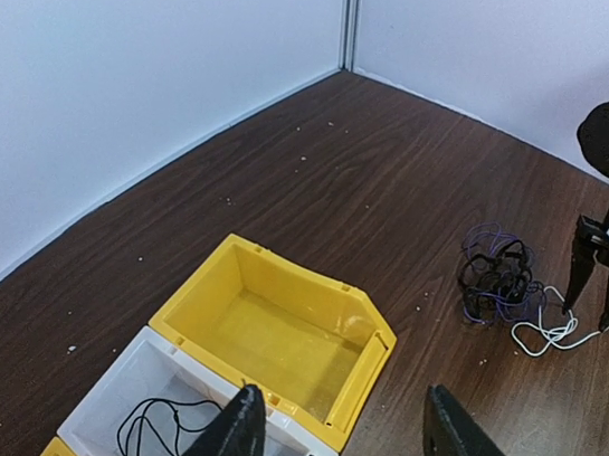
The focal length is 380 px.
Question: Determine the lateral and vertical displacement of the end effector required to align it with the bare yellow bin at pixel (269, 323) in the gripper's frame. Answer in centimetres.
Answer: 7.5 cm to the left, 16.9 cm down.

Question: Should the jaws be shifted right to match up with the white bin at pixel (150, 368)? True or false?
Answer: False.

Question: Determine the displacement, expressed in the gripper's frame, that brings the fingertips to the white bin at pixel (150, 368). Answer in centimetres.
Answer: 16.5 cm to the left, 15.1 cm down, 13.0 cm forward.

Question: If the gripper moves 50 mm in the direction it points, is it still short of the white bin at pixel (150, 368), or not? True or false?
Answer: True.

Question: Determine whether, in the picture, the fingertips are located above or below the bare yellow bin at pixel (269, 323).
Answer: Below.

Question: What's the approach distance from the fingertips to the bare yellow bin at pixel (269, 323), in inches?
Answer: 8.7 in.

